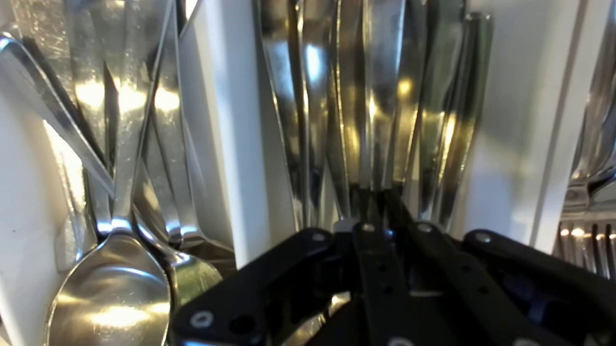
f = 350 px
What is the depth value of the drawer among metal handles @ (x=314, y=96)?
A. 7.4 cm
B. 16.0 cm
B.

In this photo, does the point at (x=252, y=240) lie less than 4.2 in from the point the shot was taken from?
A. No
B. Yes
A.

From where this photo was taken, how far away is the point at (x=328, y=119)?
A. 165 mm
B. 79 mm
A.

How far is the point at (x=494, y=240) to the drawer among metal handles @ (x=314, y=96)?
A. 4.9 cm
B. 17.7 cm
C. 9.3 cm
C.

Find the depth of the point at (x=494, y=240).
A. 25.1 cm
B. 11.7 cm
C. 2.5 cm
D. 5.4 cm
B.

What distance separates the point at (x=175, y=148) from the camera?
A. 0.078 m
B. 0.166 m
B.

